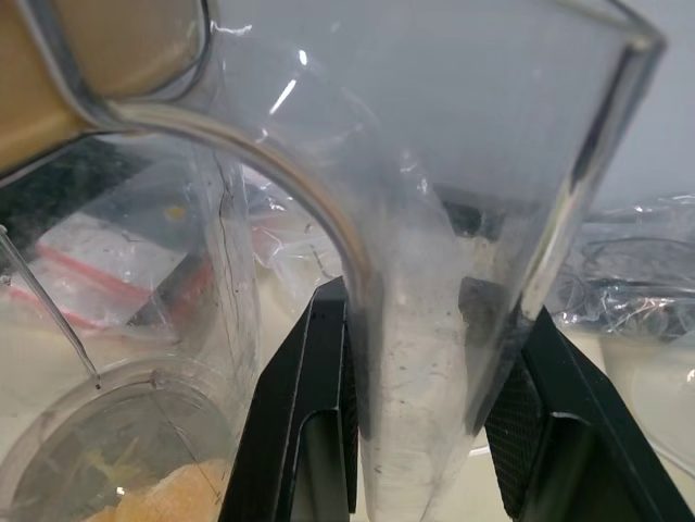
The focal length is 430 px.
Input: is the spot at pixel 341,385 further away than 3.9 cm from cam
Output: Yes
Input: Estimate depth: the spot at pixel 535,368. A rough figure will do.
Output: 0.06 m
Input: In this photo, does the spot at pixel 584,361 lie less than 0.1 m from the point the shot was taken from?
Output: Yes
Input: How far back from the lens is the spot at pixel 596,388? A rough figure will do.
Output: 0.06 m
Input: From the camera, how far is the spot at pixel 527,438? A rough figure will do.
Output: 0.06 m
